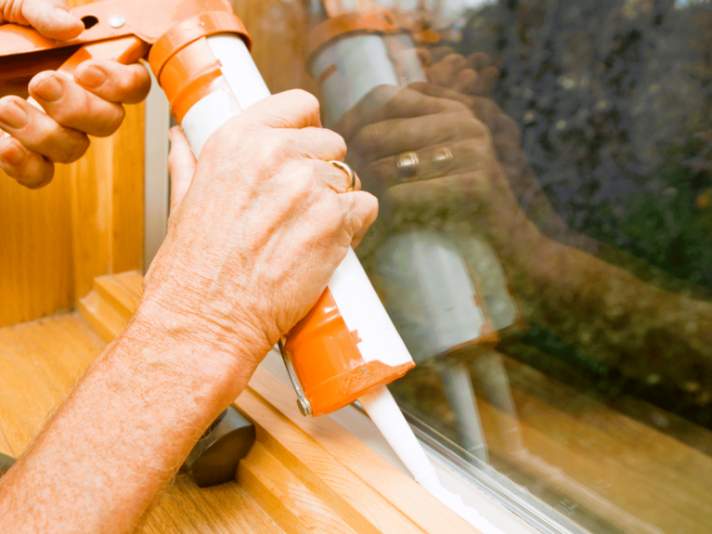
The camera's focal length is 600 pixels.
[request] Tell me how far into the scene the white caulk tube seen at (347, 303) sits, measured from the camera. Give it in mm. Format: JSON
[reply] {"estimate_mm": 319}
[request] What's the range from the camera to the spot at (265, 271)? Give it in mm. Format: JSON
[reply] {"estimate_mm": 305}
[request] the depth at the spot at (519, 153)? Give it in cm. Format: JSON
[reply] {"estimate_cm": 31.7}
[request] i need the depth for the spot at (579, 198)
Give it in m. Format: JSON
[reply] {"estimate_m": 0.294}
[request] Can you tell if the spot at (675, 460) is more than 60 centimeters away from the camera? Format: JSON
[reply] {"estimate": false}
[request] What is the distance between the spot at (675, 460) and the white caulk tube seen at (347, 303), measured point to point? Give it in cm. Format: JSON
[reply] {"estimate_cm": 17.6}
